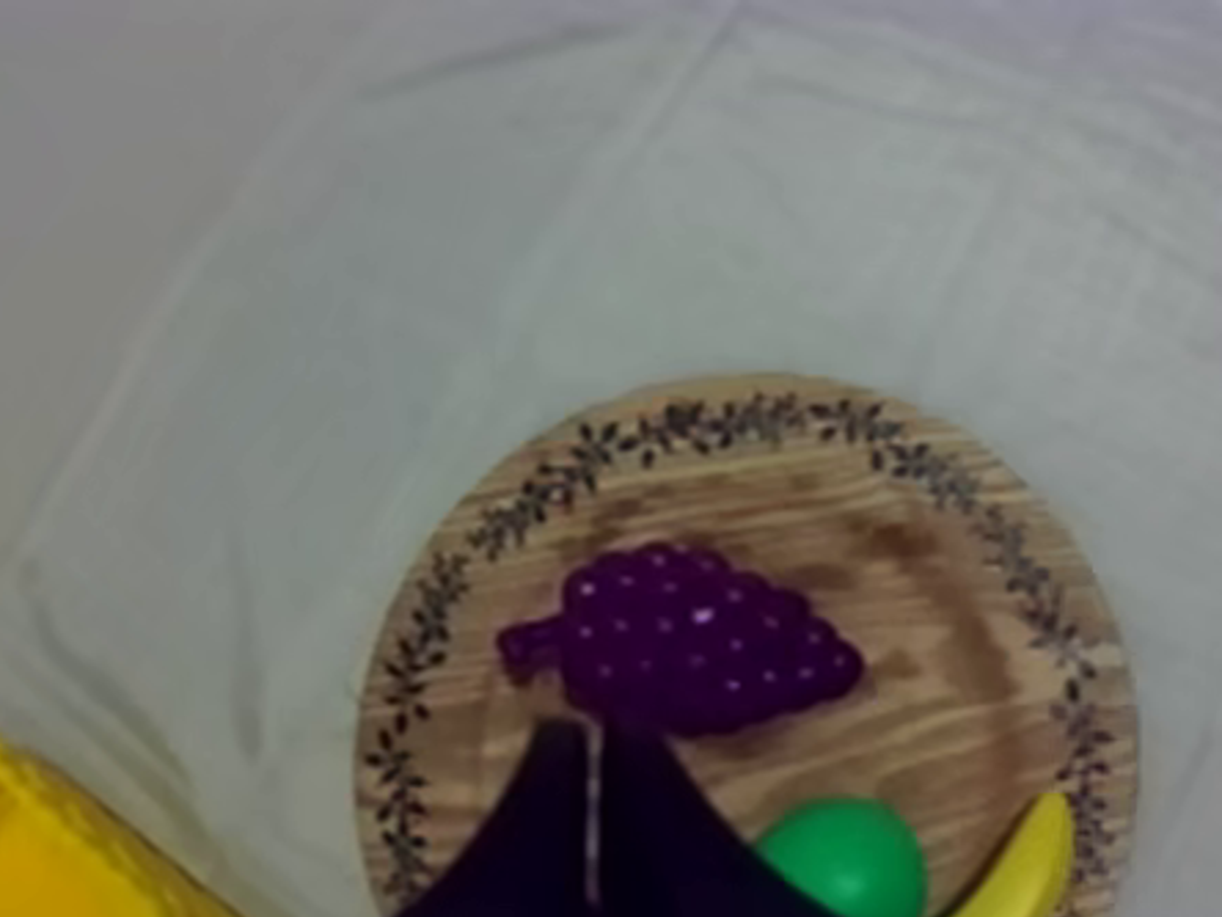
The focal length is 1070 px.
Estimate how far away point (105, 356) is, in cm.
55.2
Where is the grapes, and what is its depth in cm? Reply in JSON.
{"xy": [686, 634], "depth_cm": 39.0}
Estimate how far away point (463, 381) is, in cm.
50.0
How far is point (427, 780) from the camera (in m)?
0.446
